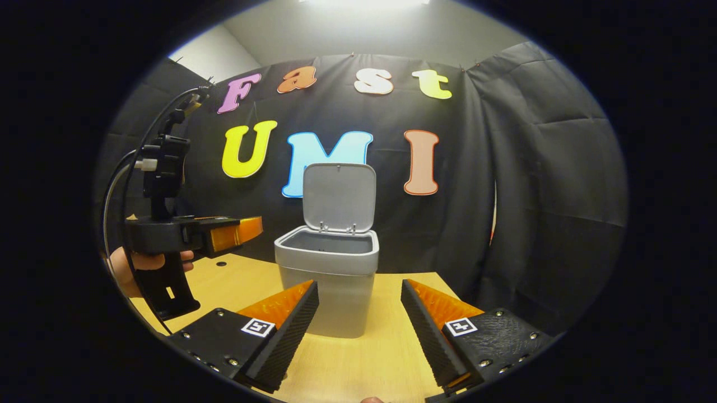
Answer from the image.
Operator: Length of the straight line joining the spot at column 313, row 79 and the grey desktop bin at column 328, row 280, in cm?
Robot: 97.2 cm
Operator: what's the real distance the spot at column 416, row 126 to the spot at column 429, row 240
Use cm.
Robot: 57.3 cm
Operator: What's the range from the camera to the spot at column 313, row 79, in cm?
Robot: 66.8 cm
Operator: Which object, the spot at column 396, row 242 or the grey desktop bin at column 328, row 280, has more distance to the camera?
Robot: The spot at column 396, row 242
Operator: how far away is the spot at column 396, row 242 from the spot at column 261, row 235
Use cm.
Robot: 59.4 cm
